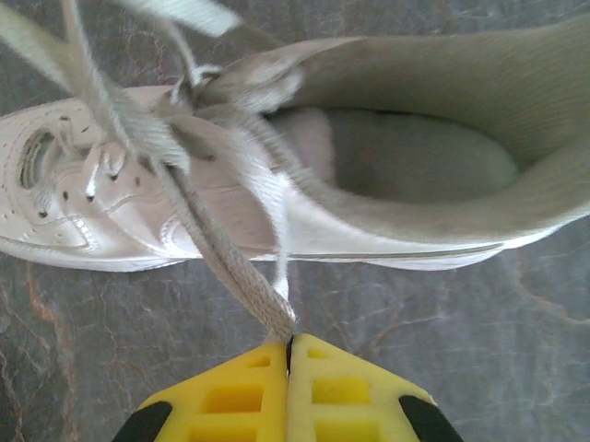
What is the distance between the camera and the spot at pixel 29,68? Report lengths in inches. 9.3in
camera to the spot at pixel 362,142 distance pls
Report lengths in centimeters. 14.0cm
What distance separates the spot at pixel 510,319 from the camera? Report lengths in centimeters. 18.0cm
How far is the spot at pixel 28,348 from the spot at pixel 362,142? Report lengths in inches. 8.6in
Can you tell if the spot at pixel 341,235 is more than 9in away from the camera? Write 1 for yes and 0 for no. 0
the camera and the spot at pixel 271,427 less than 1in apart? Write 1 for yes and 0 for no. 0
